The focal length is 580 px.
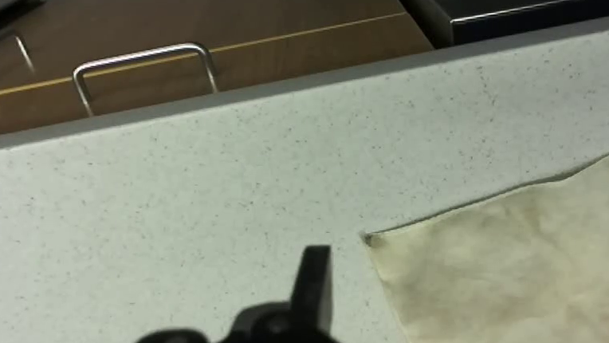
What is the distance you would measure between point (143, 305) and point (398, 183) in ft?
0.693

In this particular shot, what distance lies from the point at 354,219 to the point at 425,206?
0.052m

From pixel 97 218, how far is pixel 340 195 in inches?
6.50

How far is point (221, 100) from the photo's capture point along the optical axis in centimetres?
38.7

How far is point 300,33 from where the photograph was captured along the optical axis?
1.825 feet

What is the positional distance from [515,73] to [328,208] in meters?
0.156

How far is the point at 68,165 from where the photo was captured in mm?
396

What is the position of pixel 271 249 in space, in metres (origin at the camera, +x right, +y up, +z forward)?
(-0.023, -0.057, 0.429)

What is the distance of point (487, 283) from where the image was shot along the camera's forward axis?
44.5cm

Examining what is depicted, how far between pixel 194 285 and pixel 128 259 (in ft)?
0.163

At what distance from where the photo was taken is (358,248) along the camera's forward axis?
0.432 meters

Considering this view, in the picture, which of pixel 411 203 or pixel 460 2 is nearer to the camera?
pixel 411 203

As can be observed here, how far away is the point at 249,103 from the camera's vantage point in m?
0.377

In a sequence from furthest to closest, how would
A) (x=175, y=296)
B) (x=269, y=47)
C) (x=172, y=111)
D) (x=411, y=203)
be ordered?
1. (x=269, y=47)
2. (x=175, y=296)
3. (x=411, y=203)
4. (x=172, y=111)

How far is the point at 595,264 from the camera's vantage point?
1.435ft

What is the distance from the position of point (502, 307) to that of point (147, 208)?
282 mm

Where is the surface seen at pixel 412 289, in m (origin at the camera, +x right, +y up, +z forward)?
(0.084, -0.092, 0.448)

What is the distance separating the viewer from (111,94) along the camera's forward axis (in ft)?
1.609

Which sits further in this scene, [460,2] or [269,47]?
[269,47]

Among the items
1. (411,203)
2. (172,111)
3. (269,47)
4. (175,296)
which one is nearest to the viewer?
(172,111)

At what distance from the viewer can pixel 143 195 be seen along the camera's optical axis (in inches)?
16.01

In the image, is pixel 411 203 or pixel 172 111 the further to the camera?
pixel 411 203

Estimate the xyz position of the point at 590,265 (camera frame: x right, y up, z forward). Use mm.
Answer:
(225, -74, 437)
